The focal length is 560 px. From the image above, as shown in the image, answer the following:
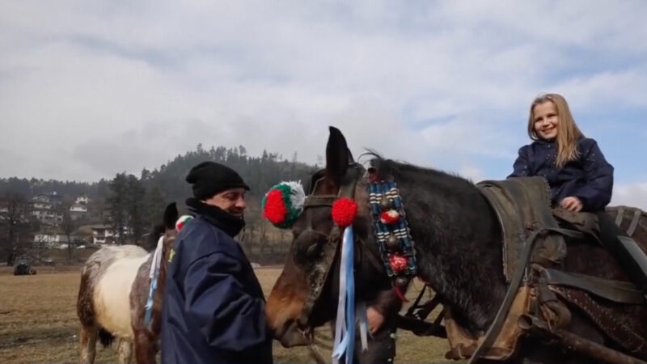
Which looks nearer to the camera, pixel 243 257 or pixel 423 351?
pixel 243 257

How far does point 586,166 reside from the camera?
320 centimetres

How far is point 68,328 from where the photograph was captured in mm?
13688

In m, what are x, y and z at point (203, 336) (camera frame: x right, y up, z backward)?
(-0.57, -0.74, -2.69)

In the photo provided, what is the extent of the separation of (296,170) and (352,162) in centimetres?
157

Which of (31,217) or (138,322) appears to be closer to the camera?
(138,322)

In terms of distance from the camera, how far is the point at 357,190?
2768mm

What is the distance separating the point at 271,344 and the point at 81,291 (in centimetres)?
765

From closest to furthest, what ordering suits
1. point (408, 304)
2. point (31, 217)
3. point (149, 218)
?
point (408, 304) → point (149, 218) → point (31, 217)

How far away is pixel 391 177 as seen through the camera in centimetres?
281

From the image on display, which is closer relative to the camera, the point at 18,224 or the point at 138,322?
the point at 138,322

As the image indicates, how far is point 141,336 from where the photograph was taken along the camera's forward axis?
718 centimetres

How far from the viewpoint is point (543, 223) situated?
9.14ft

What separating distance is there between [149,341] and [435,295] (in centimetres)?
510

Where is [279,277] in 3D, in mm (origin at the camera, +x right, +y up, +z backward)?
(-219, -476, -2803)

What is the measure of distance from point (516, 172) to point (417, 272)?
4.11ft

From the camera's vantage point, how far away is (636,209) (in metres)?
3.46

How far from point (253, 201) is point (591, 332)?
3351 mm

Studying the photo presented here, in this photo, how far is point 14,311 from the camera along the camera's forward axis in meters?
17.2

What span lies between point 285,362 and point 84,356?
3.25 meters

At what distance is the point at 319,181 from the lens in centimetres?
288

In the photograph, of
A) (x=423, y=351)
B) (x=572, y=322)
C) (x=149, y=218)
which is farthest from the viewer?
(x=149, y=218)

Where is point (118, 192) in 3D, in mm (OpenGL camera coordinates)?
(-25252, -1245, -69500)
